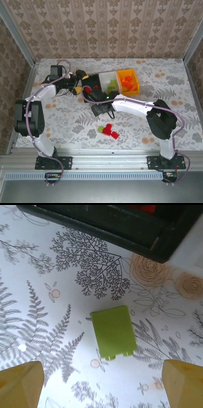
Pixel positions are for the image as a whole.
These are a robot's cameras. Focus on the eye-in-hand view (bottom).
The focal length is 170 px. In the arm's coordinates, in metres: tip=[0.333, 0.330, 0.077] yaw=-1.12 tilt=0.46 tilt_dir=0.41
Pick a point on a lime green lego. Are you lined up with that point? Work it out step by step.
Lime green lego: pixel (113, 332)
Spot straight below the gripper: (101, 348)
Error right in the image: about 0.011 m
Error up in the image: about 0.013 m
Image right, in the arm's axes = (cos(yaw), sin(yaw)) = (cos(-1.12), sin(-1.12)) = (0.436, -0.900)
Image up, in the arm's axes = (-sin(yaw), cos(yaw)) = (0.900, 0.436)
Move = error right * image right + error up * image up = 0.011 * (0.436, -0.900) + 0.013 * (0.900, 0.436) = (0.016, -0.004) m
Goal = tip + move = (0.333, 0.330) + (0.016, -0.004) = (0.349, 0.326) m
Length of the move = sqrt(0.016^2 + (-0.004)^2) = 0.016 m
Lined up (within 0.02 m)? 0.016 < 0.02, so yes
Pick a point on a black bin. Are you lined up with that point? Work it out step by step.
Black bin: pixel (104, 217)
Spot straight below the gripper: (101, 348)
Error right in the image: about 0.003 m
Error up in the image: about 0.095 m
Image right, in the arm's axes = (cos(yaw), sin(yaw)) = (cos(-1.12), sin(-1.12)) = (0.436, -0.900)
Image up, in the arm's axes = (-sin(yaw), cos(yaw)) = (0.900, 0.436)
Move = error right * image right + error up * image up = 0.003 * (0.436, -0.900) + 0.095 * (0.900, 0.436) = (0.087, 0.039) m
Goal = tip + move = (0.333, 0.330) + (0.087, 0.039) = (0.420, 0.369) m
Length of the move = sqrt(0.087^2 + 0.039^2) = 0.095 m
Lined up (within 0.02 m)? 0.095 >= 0.02, so no
